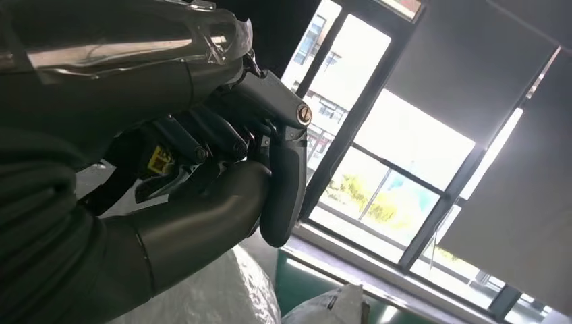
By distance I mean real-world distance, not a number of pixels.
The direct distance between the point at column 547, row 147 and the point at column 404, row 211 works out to 1.29 m.
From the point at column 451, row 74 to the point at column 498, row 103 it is 0.49 m.
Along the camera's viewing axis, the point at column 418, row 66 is 2.55 m out.
